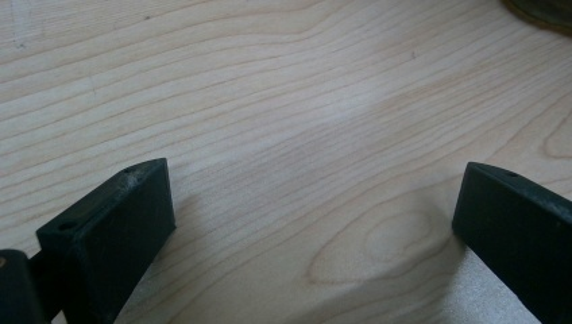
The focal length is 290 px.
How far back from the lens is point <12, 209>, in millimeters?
Approximately 98 mm.
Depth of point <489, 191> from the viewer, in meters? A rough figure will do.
Roughly 0.07 m from the viewpoint.
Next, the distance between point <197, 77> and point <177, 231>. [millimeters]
Best guess: 64 mm.
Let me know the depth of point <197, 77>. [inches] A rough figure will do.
Point <197, 77> sits about 5 in away.
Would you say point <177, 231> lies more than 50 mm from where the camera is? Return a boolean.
true
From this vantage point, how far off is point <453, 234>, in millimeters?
96 mm.
